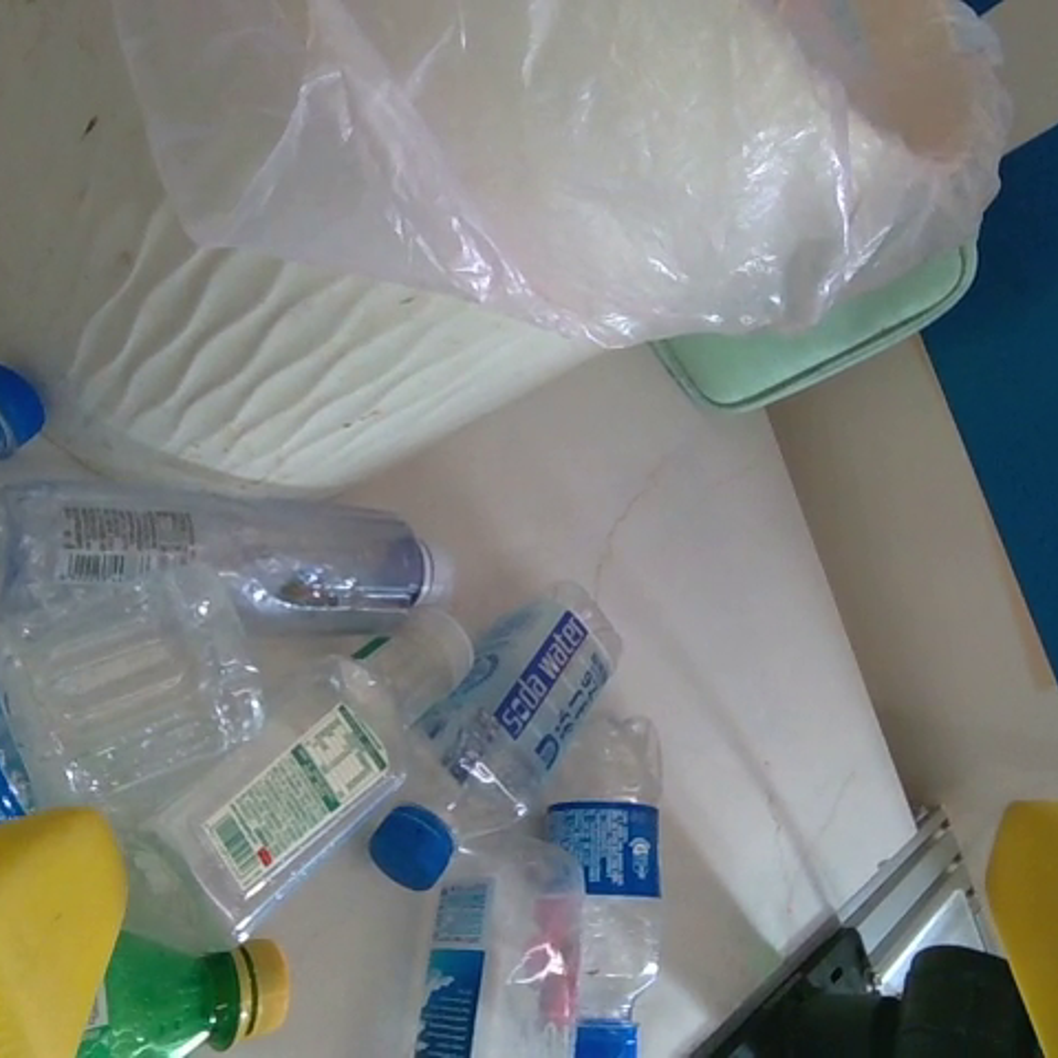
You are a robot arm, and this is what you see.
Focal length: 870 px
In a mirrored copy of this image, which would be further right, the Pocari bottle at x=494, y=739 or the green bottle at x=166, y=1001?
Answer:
the green bottle
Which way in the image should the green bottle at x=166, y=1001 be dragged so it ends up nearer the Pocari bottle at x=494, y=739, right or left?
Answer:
right
